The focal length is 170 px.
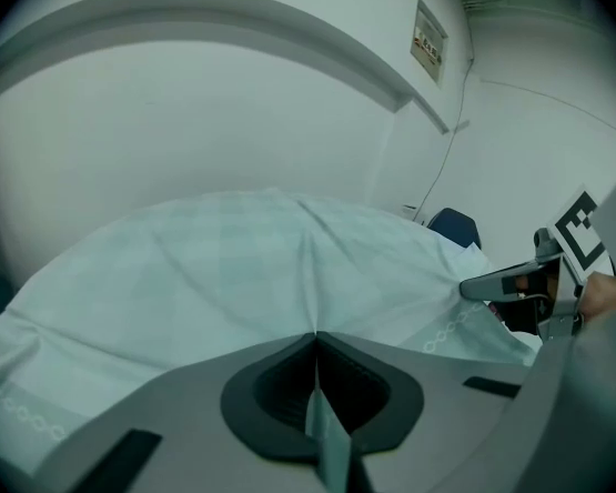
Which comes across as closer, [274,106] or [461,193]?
[274,106]

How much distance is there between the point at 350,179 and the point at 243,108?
2.356 feet

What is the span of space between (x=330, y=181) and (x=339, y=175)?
0.070 metres

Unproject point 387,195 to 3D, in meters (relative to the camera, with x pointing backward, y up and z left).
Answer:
(-1.182, 0.389, -0.606)

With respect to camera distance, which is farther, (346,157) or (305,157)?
(346,157)

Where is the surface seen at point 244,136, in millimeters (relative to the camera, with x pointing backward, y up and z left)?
(-624, 474, 269)

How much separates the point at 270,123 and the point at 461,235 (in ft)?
4.336

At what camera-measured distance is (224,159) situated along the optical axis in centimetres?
63.5

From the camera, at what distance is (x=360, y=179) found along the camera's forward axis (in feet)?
3.480

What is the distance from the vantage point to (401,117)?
87.2cm

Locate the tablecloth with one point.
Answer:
(286,283)

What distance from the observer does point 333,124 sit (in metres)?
0.777

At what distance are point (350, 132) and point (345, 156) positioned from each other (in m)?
0.137

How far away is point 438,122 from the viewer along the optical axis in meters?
0.960

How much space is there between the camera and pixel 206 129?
53.7 centimetres

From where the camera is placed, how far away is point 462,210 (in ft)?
3.689

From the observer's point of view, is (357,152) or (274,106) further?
(357,152)

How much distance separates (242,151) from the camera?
2.147 ft
